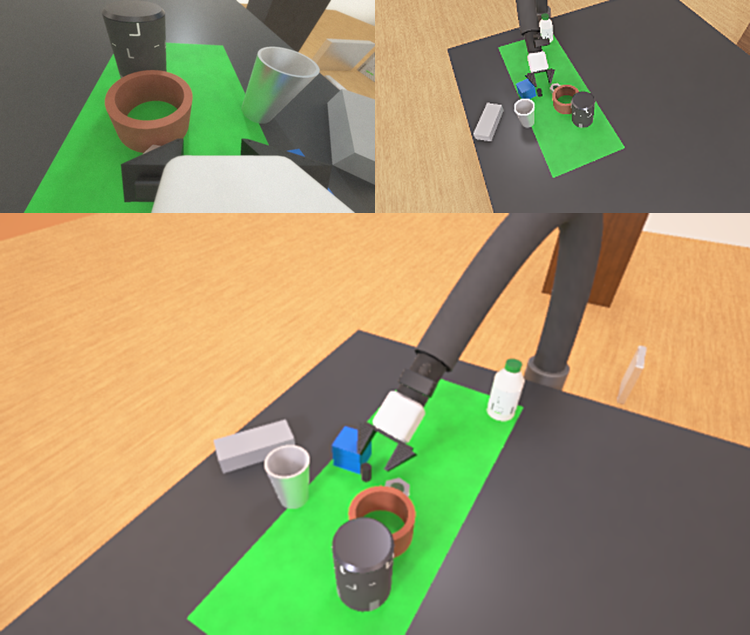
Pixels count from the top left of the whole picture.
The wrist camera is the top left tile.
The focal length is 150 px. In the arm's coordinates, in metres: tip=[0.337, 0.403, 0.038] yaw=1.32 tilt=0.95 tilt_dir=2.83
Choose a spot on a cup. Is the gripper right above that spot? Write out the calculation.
Cup: at (276, 83)
Where the gripper would land if it went straight down: (202, 172)
Error right in the image ≈ 0.071 m
Error up in the image ≈ 0.068 m
Image right, in the arm's axes = (cos(yaw), sin(yaw)) = (cos(1.32), sin(1.32)) = (0.248, 0.969)
Image up, in the arm's axes = (-sin(yaw), cos(yaw)) = (-0.969, 0.248)
Move = error right × image right + error up × image up = 0.071 × (0.248, 0.969) + 0.068 × (-0.969, 0.248) = (-0.048, 0.086) m
Goal = tip + move = (0.337, 0.403) + (-0.048, 0.086) = (0.289, 0.489) m
Length of the move = √((-0.048)² + 0.086²) = 0.098 m
Lined up (within 0.02 m)? 0.098 ≥ 0.02, so no
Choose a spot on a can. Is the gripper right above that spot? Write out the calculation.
Can: at (136, 35)
Where the gripper would land if it went straight down: (202, 172)
Error right in the image ≈ -0.083 m
Error up in the image ≈ 0.114 m
Image right, in the arm's axes = (cos(yaw), sin(yaw)) = (cos(1.32), sin(1.32)) = (0.248, 0.969)
Image up, in the arm's axes = (-sin(yaw), cos(yaw)) = (-0.969, 0.248)
Move = error right × image right + error up × image up = -0.083 × (0.248, 0.969) + 0.114 × (-0.969, 0.248) = (-0.131, -0.052) m
Goal = tip + move = (0.337, 0.403) + (-0.131, -0.052) = (0.206, 0.351) m
Length of the move = √((-0.131)² + (-0.052)²) = 0.141 m
Lined up (within 0.02 m)? 0.141 ≥ 0.02, so no
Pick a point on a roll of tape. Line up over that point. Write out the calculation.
Roll of tape: at (143, 93)
Where the gripper would land if it went straight down: (202, 172)
Error right in the image ≈ -0.081 m
Error up in the image ≈ 0.099 m
Image right, in the arm's axes = (cos(yaw), sin(yaw)) = (cos(1.32), sin(1.32)) = (0.248, 0.969)
Image up, in the arm's axes = (-sin(yaw), cos(yaw)) = (-0.969, 0.248)
Move = error right × image right + error up × image up = -0.081 × (0.248, 0.969) + 0.099 × (-0.969, 0.248) = (-0.116, -0.054) m
Goal = tip + move = (0.337, 0.403) + (-0.116, -0.054) = (0.221, 0.349) m
Length of the move = √((-0.116)² + (-0.054)²) = 0.128 m
Lined up already (within 0.02 m)? 0.128 ≥ 0.02, so no
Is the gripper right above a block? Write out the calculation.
Block: at (353, 133)
Where the gripper would land if it went straight down: (202, 172)
Error right in the image ≈ 0.173 m
Error up in the image ≈ 0.040 m
Image right, in the arm's axes = (cos(yaw), sin(yaw)) = (cos(1.32), sin(1.32)) = (0.248, 0.969)
Image up, in the arm's axes = (-sin(yaw), cos(yaw)) = (-0.969, 0.248)
Move = error right × image right + error up × image up = 0.173 × (0.248, 0.969) + 0.040 × (-0.969, 0.248) = (0.004, 0.178) m
Goal = tip + move = (0.337, 0.403) + (0.004, 0.178) = (0.341, 0.581) m
Length of the move = √(0.004² + 0.178²) = 0.178 m
Lined up (within 0.02 m)? 0.178 ≥ 0.02, so no
